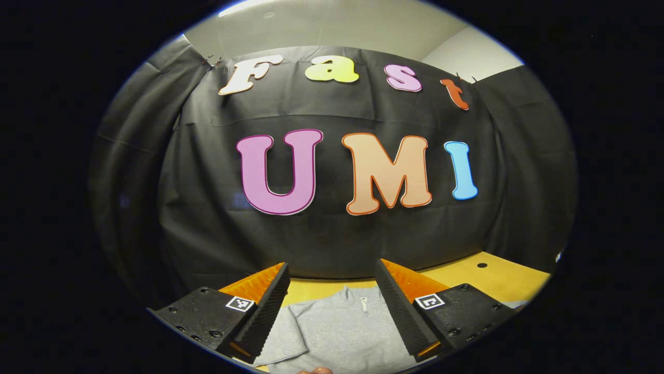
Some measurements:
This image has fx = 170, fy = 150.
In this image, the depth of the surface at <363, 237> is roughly 55.2 cm.
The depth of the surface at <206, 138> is 49.9 cm.
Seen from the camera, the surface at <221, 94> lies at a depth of 51.7 cm.
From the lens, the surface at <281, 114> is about 53.5 cm away.
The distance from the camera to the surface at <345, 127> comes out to 54.2 cm.
